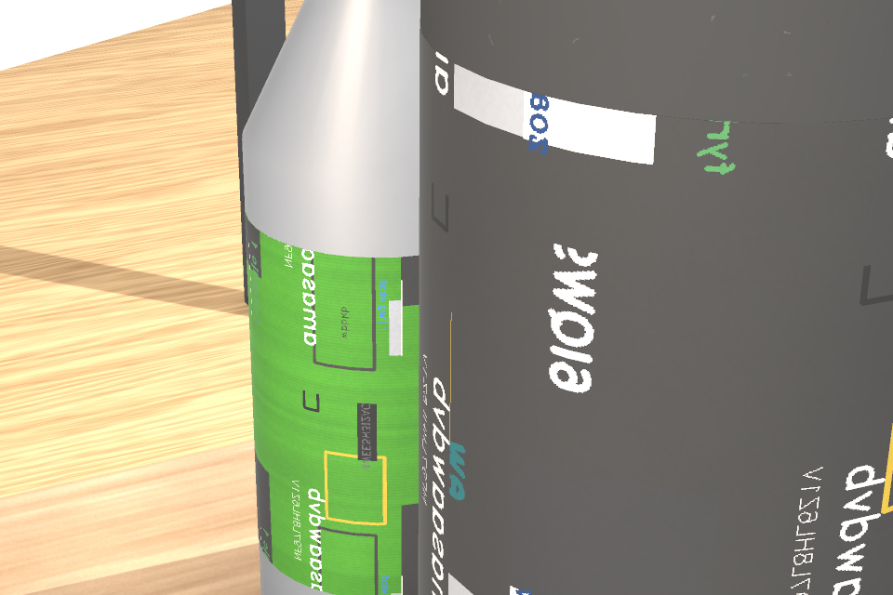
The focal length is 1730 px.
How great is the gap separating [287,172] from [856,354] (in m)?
0.137

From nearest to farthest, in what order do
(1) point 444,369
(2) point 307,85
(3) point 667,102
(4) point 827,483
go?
1. (3) point 667,102
2. (4) point 827,483
3. (1) point 444,369
4. (2) point 307,85

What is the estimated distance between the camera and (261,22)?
2.416 m

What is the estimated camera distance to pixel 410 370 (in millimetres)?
341

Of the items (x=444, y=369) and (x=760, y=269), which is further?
(x=444, y=369)

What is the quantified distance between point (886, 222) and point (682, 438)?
3.9 cm

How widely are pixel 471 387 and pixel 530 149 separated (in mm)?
40

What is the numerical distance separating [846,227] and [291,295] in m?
0.147

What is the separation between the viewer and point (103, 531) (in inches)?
16.27

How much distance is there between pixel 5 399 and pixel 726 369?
2222 mm

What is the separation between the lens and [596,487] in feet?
0.776

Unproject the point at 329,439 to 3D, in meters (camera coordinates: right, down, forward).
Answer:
(-0.023, 0.029, 0.348)

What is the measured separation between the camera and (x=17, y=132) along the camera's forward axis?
3.352 metres

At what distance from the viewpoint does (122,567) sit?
1.309 feet

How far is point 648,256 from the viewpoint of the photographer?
8.67 inches

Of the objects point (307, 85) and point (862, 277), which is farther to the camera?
point (307, 85)

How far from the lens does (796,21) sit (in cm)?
20.5

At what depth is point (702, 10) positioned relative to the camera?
206mm

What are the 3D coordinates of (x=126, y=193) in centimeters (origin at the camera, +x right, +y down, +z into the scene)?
(-56.5, -18.3, 305.7)

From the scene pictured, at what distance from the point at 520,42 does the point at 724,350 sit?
0.155ft

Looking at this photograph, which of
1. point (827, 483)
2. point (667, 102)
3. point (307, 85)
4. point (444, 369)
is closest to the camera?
point (667, 102)

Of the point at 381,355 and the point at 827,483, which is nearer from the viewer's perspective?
the point at 827,483

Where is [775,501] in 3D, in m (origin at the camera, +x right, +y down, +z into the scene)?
(0.044, 0.027, 0.233)
